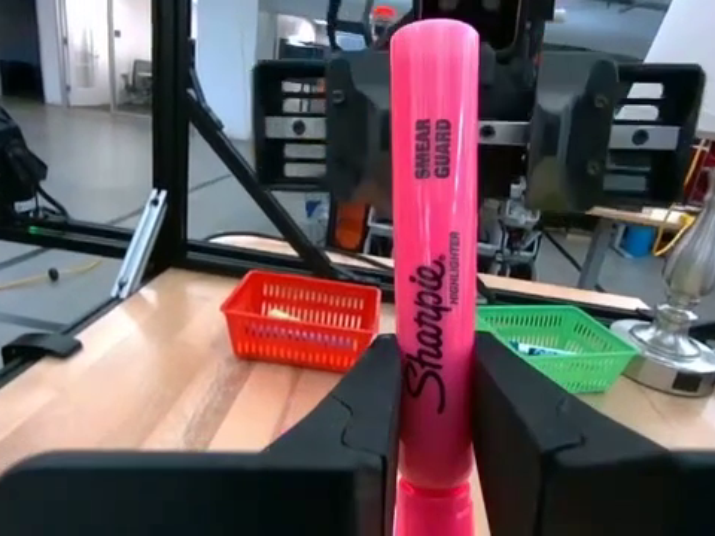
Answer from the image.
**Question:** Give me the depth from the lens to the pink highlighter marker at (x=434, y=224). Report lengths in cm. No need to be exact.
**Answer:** ~9 cm

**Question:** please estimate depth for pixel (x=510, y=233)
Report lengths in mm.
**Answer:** ~2214 mm

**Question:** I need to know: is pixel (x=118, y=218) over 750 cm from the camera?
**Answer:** No

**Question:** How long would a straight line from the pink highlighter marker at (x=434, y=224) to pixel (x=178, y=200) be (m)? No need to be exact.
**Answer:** ~0.61 m

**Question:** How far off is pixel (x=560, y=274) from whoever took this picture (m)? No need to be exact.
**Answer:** ~3.19 m

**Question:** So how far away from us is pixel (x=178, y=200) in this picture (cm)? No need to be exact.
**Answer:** ~64 cm

